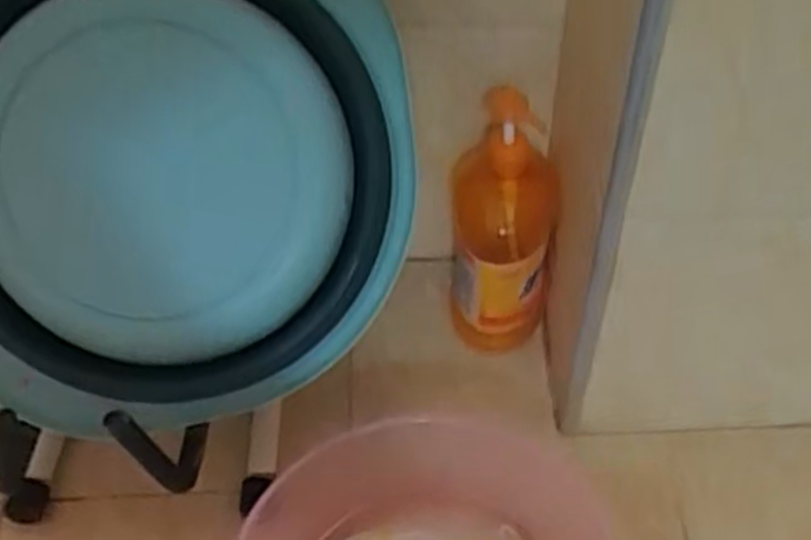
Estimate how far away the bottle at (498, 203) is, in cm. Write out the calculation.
Endpoints: (503, 84), (506, 351)
Real size ≈ 25.3 cm
Size in the image = √((506 − 503)² + (351 − 84)²) = 267 px
Focal length ≈ 930 px
Distance from the camera = focal length × real size / size in the image = 930 × 25.3 / 267 = 88.1 cm
